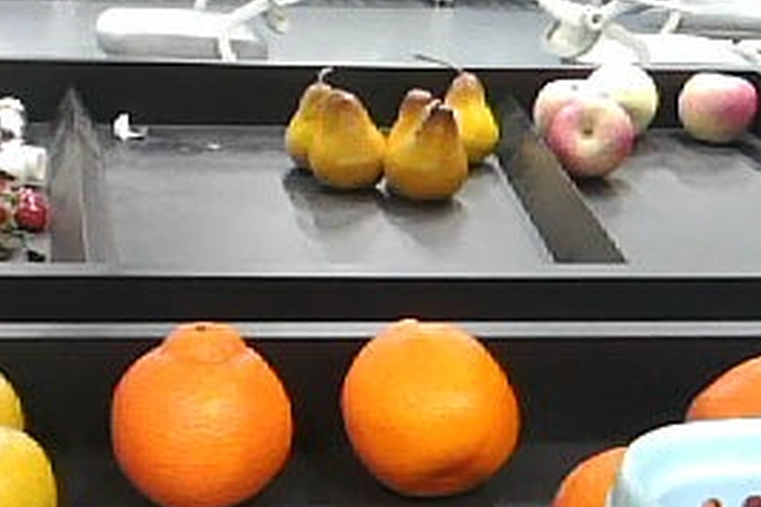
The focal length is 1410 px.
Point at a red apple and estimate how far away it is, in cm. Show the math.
Pixel: (588, 132)
Edge pixels: (559, 156), (625, 111)
Size in the image = √((625 − 559)² + (156 − 111)²) = 80 px
Actual size ≈ 7.5 cm
Depth = focal length × actual size ÷ size in the image = 1410 × 7.5 ÷ 80 = 132.2 cm
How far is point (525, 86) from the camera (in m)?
1.521
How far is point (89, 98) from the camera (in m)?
1.486
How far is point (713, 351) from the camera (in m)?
0.811
